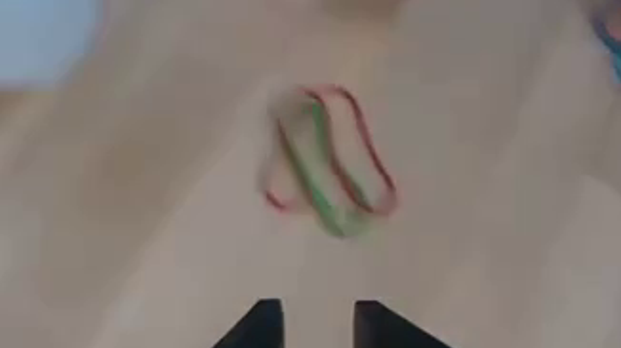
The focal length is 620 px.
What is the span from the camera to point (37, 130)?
292mm

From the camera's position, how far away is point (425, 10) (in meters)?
0.385

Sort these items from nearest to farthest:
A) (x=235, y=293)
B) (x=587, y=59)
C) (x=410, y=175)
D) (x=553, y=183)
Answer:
(x=235, y=293)
(x=410, y=175)
(x=553, y=183)
(x=587, y=59)

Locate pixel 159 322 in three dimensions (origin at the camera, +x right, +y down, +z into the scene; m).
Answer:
(-0.072, 0.070, 0.281)

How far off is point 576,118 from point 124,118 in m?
0.267

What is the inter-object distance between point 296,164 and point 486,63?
14.0 centimetres

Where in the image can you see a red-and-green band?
(330, 156)

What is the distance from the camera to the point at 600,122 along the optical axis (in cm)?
39.7

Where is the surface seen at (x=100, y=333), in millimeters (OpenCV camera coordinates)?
(-97, 74, 271)

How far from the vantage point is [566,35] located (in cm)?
41.1

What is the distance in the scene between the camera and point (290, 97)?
33.9cm

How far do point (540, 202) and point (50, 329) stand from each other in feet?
0.895

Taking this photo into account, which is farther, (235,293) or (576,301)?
(576,301)

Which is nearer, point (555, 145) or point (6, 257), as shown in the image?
point (6, 257)

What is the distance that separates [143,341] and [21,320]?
56mm

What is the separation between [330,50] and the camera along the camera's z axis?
357mm

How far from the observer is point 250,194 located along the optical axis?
0.315 m

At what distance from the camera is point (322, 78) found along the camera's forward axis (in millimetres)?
349
